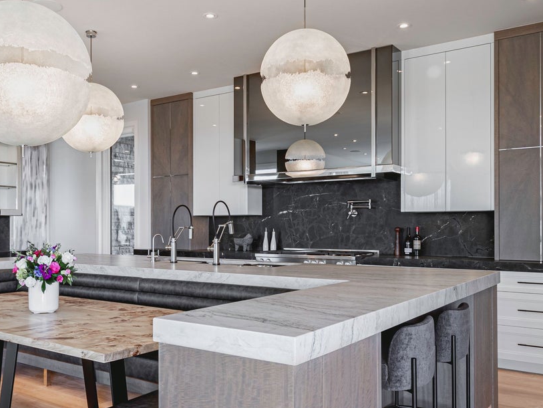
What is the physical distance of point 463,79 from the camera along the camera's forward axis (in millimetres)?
5153

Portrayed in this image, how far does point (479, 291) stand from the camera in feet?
10.0

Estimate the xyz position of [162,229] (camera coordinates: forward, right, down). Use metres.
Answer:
(7.05, -1.40, 0.32)

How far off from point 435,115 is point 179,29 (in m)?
2.38

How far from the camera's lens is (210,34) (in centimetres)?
486

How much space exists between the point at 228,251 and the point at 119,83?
2310mm

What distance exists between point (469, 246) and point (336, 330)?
4104 millimetres

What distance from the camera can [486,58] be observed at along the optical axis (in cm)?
505

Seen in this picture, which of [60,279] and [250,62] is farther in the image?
[250,62]

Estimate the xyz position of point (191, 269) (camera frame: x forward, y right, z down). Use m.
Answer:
(3.32, -0.48, 0.39)

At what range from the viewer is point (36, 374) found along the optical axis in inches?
160

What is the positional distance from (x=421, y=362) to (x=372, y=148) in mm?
3290

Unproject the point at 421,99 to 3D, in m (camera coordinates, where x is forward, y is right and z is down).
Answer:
(5.33, 1.33, -0.94)

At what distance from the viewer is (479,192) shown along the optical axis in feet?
16.6

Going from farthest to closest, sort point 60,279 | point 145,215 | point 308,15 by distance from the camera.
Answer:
point 145,215
point 308,15
point 60,279

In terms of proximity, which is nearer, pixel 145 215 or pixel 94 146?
pixel 94 146

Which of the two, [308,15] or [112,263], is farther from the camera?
[308,15]

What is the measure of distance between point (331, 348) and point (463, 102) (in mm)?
4071

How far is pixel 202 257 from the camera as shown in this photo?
5.84 meters

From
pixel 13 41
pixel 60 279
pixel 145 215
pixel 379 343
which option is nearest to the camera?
pixel 379 343

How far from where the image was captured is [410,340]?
6.87 ft

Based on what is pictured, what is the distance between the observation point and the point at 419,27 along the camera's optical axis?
4.82 metres

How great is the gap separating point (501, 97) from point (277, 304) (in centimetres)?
376
